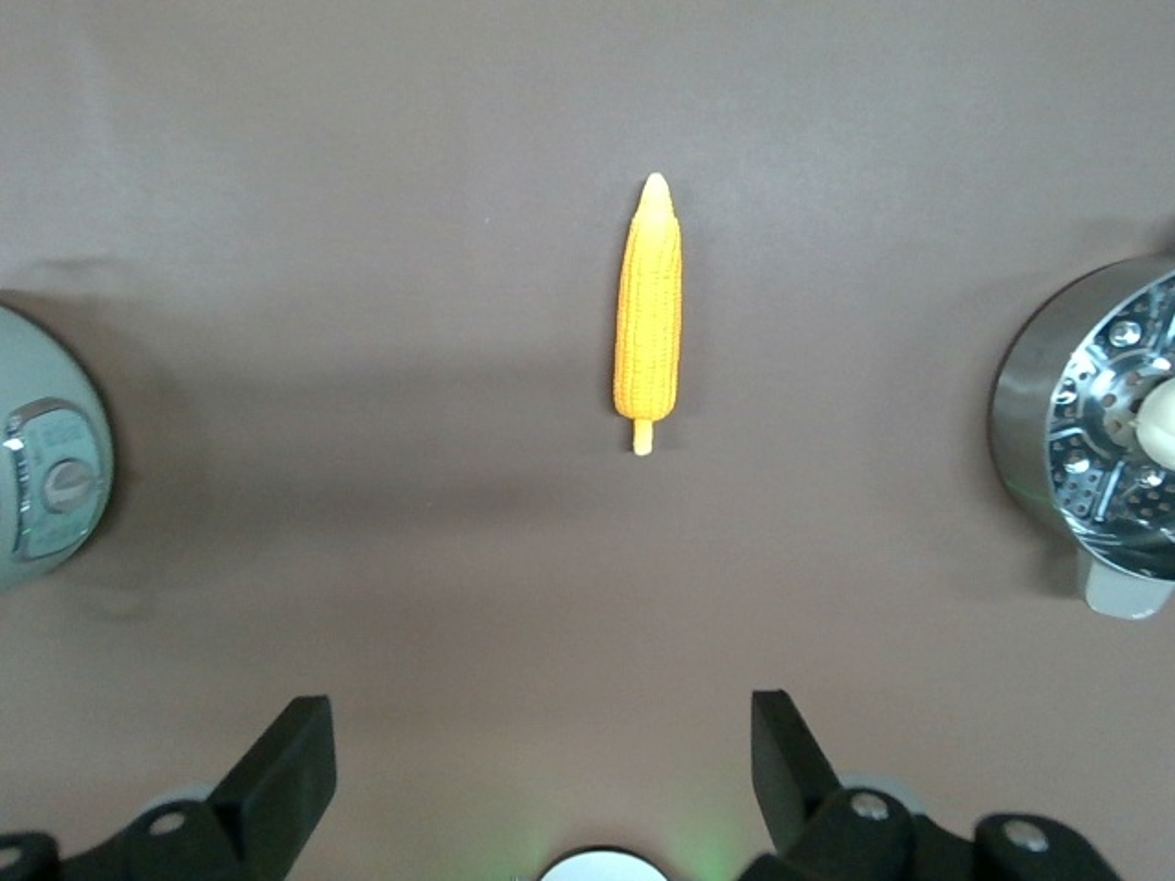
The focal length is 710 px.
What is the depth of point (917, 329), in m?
0.560
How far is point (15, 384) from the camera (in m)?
0.506
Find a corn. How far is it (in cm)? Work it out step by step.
Pixel: (643, 380)
Opposite edges: (640, 454), (659, 174)
Apparent span = √((659 - 640)² + (454 - 174)²) = 281 px
Real span ≈ 21.2 cm
Depth = focal length · real span / apparent span = 710 · 21.2 / 281 = 53.6 cm
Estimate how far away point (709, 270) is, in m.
0.554
